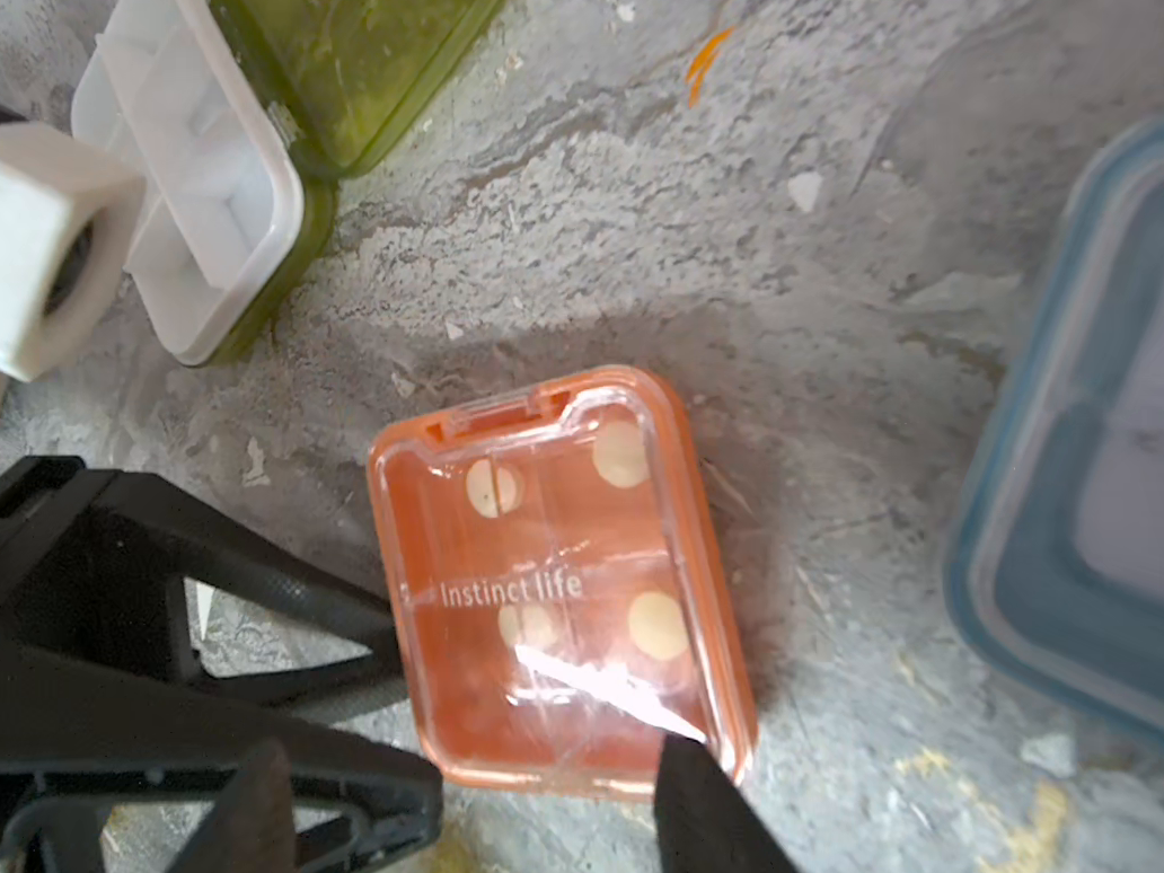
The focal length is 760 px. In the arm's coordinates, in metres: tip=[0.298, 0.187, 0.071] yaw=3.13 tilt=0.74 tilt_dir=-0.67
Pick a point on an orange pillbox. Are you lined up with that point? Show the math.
Orange pillbox: pixel (553, 564)
Going straight down, the gripper lands at: (647, 654)
Error right in the picture: about -0.018 m
Error up in the picture: about 0.013 m
Picture right, in the arm's axes = (cos(yaw), sin(yaw)) = (cos(3.13), sin(3.13)) = (-1.000, 0.012)
Picture up, in the arm's axes = (-sin(yaw), cos(yaw)) = (-0.012, -1.000)
Move = error right * picture right + error up * picture up = -0.018 * (-1.000, 0.012) + 0.013 * (-0.012, -1.000) = (0.018, -0.013) m
Target = tip + move = (0.298, 0.187) + (0.018, -0.013) = (0.316, 0.174) m
Distance to move = sqrt(0.018^2 + (-0.013)^2) = 0.022 m
Lined up (within 0.02 m)? 0.022 >= 0.02, so no
